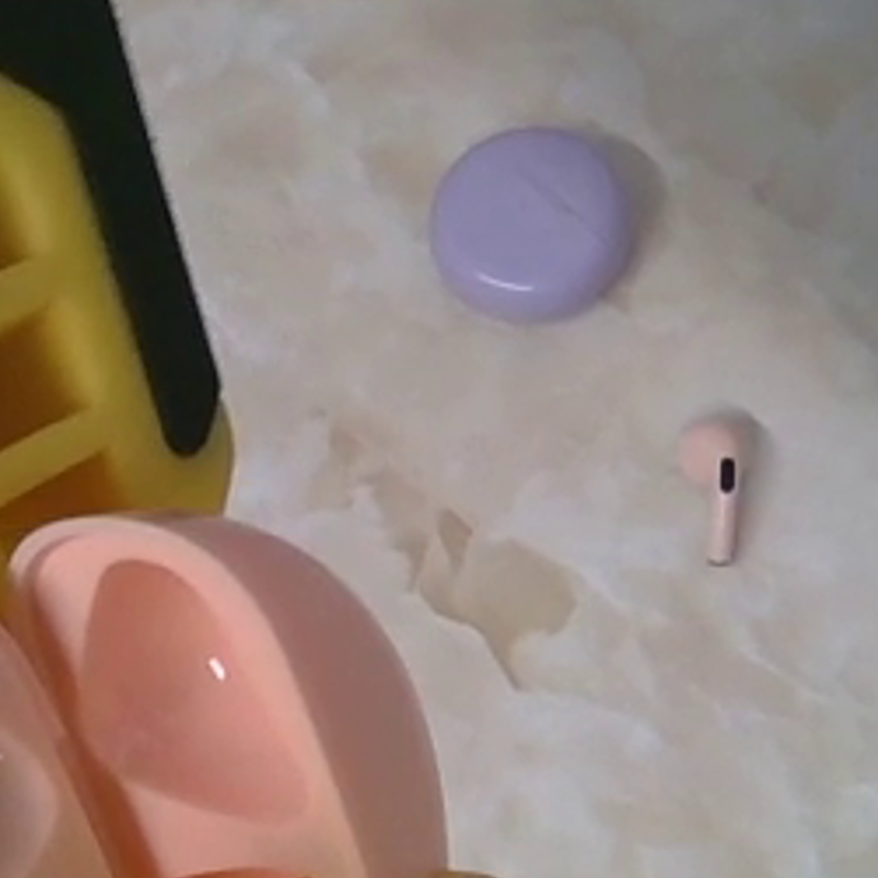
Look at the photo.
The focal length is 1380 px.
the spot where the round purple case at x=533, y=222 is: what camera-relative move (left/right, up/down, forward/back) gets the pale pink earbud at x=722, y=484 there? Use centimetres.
left 3.9cm, then up 6.2cm, then forward 2.4cm
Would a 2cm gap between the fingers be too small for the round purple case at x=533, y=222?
yes
